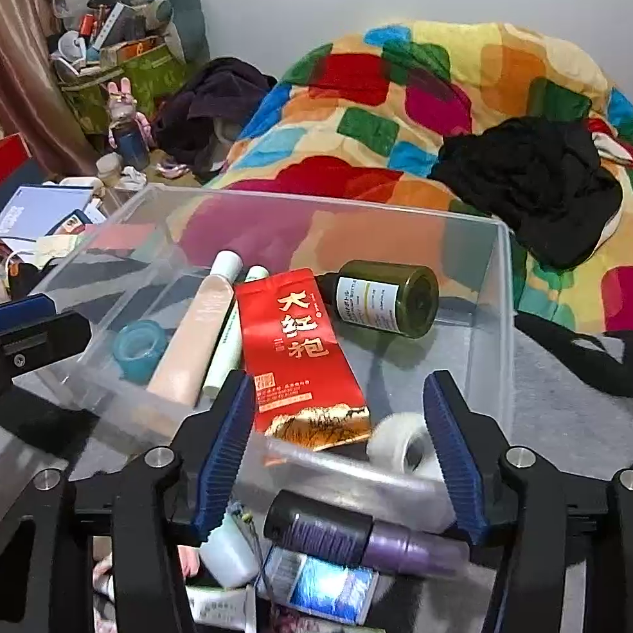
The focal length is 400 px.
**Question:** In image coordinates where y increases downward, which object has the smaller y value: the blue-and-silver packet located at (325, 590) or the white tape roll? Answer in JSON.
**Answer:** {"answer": "the white tape roll"}

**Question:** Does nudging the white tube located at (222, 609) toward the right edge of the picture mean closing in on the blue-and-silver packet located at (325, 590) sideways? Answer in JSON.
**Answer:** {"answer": "yes"}

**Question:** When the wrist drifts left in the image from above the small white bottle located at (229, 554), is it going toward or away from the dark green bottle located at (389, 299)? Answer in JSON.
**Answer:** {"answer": "away from"}

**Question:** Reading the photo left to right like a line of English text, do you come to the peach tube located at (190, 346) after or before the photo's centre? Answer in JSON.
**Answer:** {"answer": "before"}

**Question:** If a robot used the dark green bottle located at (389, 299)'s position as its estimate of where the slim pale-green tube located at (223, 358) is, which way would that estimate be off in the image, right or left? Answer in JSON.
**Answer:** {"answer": "right"}

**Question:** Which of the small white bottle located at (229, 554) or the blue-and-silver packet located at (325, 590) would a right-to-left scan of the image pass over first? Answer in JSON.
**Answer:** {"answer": "the blue-and-silver packet"}

